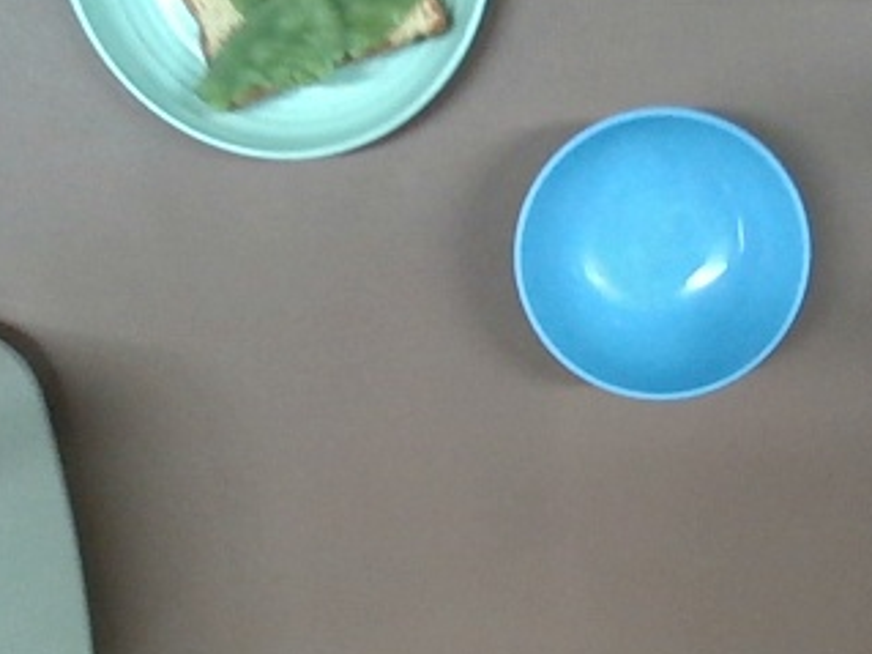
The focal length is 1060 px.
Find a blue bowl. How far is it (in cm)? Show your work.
Pixel: (665, 225)
Edge pixels: (515, 253), (807, 253)
Span in the image = 807 − 515 = 292 px
Actual span ≈ 13.5 cm
Depth = focal length × actual span ÷ span in the image = 1060 × 13.5 ÷ 292 = 49.0 cm
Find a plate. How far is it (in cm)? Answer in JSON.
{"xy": [124, 1], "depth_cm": 49.4}
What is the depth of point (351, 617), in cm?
61.0
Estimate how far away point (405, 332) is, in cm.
55.8
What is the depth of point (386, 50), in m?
0.505
